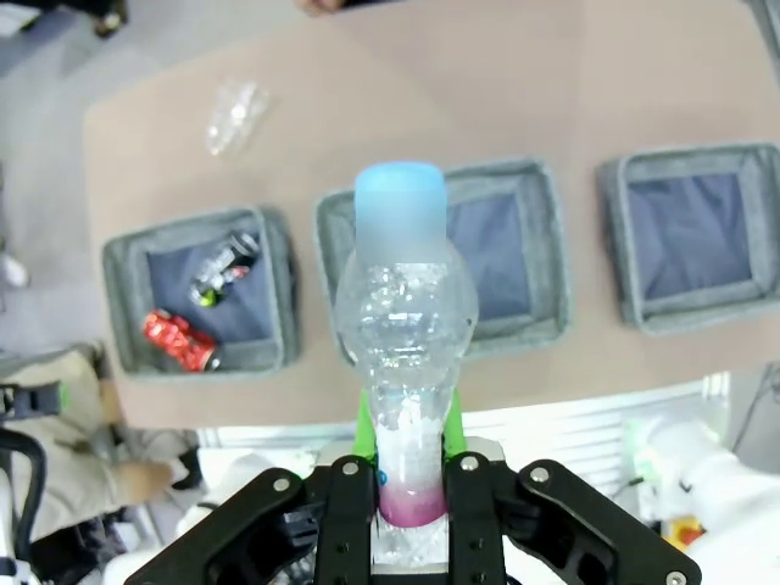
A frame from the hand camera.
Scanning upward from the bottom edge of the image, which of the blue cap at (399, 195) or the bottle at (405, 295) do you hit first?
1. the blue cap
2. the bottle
2.
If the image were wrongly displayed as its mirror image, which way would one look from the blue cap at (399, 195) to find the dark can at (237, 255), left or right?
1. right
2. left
1.
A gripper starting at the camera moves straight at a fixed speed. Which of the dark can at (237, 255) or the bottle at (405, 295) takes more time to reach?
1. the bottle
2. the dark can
2.
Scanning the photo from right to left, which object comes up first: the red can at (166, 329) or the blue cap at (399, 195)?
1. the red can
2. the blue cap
2.
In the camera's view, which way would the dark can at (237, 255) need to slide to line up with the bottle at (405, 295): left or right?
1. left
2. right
2.
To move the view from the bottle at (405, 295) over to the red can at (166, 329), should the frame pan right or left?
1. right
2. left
2.
